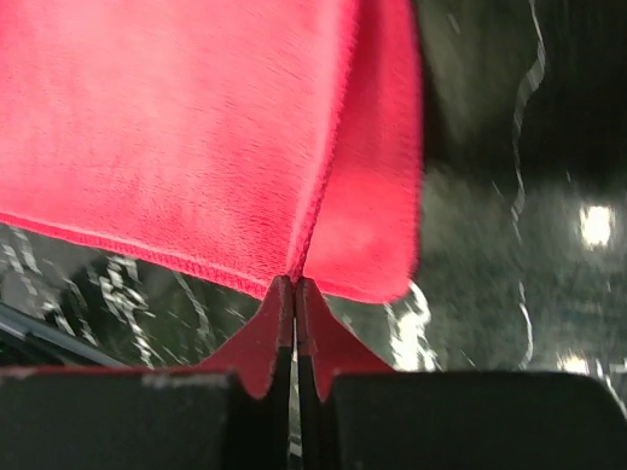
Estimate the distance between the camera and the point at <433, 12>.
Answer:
15 centimetres
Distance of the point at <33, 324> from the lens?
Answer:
47 centimetres
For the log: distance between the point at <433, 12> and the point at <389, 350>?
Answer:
15 centimetres
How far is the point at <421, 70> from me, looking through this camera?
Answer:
16 centimetres
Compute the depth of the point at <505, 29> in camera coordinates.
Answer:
14 centimetres
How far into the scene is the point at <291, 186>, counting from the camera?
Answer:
19 centimetres
